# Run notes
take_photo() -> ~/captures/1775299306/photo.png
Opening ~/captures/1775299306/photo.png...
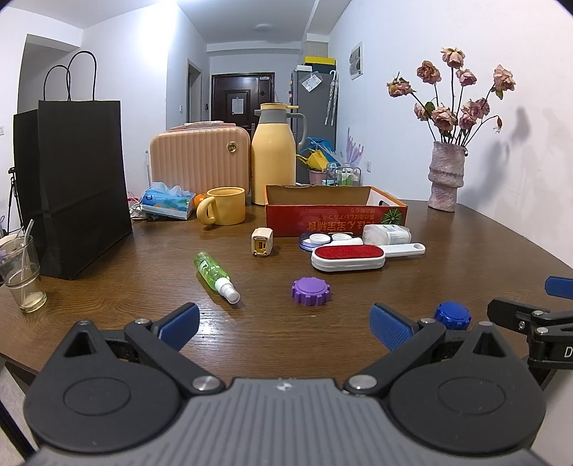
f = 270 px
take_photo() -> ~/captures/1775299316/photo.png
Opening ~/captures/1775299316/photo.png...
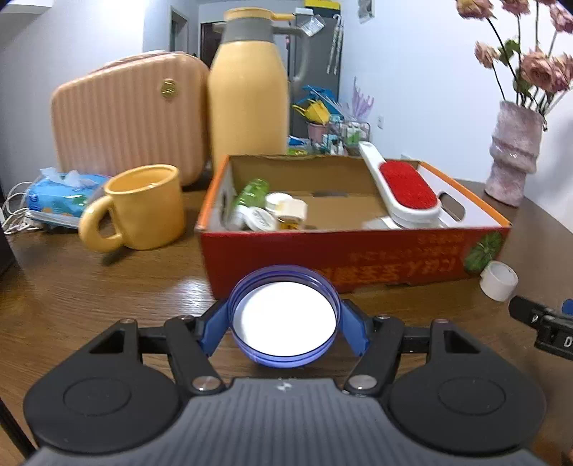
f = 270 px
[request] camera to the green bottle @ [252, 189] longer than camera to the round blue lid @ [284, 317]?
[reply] Yep.
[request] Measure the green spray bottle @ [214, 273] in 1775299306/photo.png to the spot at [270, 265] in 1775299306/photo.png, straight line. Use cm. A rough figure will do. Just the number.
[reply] 11
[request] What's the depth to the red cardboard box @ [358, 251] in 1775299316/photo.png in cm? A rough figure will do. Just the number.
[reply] 21
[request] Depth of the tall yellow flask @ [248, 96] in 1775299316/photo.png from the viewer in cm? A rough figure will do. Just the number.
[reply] 36
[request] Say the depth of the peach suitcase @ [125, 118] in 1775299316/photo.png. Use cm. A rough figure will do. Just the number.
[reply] 34
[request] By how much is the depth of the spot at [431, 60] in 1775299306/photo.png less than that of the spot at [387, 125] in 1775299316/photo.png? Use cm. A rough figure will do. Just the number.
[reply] 54
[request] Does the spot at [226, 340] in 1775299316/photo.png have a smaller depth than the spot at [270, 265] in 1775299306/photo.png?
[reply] Yep.
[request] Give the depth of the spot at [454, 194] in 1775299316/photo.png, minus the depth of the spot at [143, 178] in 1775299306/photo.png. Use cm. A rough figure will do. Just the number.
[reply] -241
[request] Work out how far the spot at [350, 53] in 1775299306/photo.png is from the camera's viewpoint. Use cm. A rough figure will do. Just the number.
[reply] 229
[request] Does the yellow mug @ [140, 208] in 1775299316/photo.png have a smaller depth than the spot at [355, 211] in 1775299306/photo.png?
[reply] Yep.
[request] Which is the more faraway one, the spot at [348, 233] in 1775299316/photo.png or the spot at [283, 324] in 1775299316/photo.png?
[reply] spot at [348, 233] in 1775299316/photo.png
